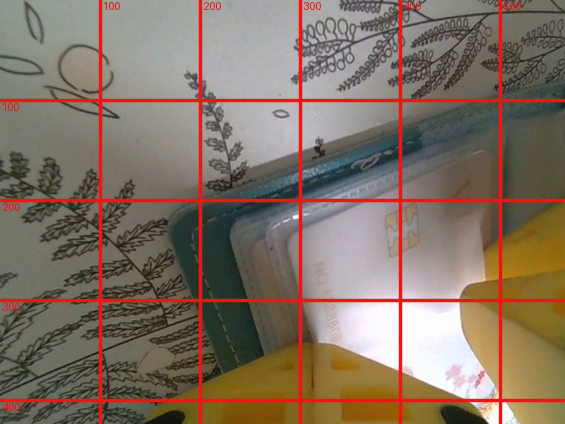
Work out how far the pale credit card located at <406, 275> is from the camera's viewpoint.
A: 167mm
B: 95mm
B
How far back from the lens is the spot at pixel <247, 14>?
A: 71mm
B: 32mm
A
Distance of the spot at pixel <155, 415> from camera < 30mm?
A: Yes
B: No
B
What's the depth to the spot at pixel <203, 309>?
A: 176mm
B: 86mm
B
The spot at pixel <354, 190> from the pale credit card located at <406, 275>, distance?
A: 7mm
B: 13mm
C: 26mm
C
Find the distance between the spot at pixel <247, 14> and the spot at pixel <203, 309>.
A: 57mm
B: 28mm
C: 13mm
A
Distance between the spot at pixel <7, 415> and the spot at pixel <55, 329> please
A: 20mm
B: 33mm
A
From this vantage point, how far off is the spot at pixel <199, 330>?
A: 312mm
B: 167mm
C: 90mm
C
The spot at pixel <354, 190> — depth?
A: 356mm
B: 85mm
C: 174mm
B
